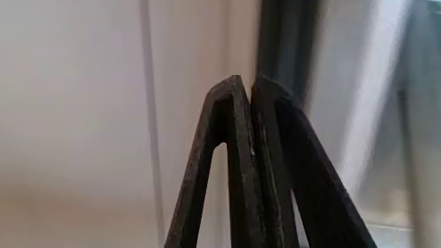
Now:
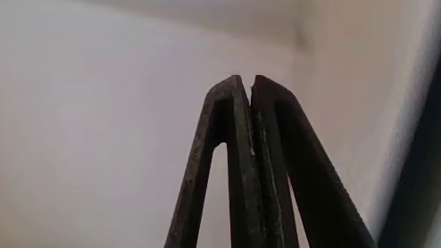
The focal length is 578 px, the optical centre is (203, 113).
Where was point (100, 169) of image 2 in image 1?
out of view
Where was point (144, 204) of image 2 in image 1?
[1, 96]
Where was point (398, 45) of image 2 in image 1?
out of view
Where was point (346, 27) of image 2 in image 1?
out of view
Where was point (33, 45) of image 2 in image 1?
out of view
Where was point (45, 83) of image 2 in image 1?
out of view
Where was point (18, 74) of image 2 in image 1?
out of view
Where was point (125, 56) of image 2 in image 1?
out of view
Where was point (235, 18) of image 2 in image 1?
out of view
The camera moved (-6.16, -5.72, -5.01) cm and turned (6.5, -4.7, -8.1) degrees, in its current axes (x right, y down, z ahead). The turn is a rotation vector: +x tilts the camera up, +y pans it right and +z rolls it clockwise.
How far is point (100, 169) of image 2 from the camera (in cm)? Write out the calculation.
In image 1: out of view, so can't triangulate
Estimated depth ≈ 46.4 cm
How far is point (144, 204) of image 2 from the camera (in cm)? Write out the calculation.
In image 1: (1, 96)
Lens distortion: small
Corrected for the turn = (1, 96) rotated by (-6.5, 4.7, 8.1) degrees = (52, 137)
Disparity in x = 52 − 144 = -92 px
Pixels from centre = 52 − 203 = -151 px
Depth = (focal length × move right − pixels from centre × move ahead) ÷ disparity = (578 × (-6.16) − (-151) × (-5.01)) ÷ (-92) = (-3560.48 − 756.51) ÷ (-92) = -4316.99 ÷ (-92) = 46.9 cm
